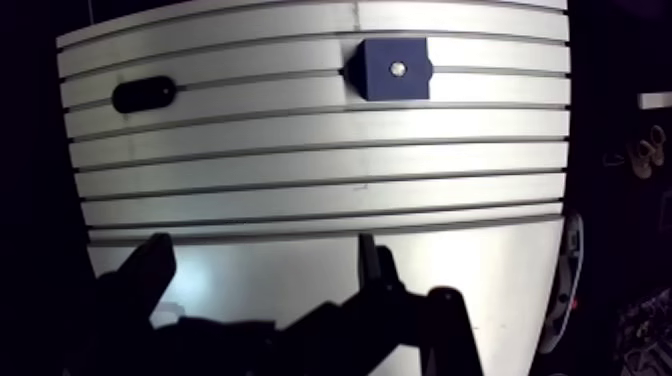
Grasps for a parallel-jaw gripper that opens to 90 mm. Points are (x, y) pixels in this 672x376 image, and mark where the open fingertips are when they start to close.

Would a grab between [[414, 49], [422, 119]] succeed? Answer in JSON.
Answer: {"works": false, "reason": "finger_hits_object"}

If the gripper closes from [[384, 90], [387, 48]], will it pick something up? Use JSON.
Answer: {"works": false, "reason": "too_narrow"}

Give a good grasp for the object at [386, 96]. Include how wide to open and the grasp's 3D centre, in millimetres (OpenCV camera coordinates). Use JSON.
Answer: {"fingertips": [[384, 34], [389, 105]], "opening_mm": 90, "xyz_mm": [67, -157, 447]}

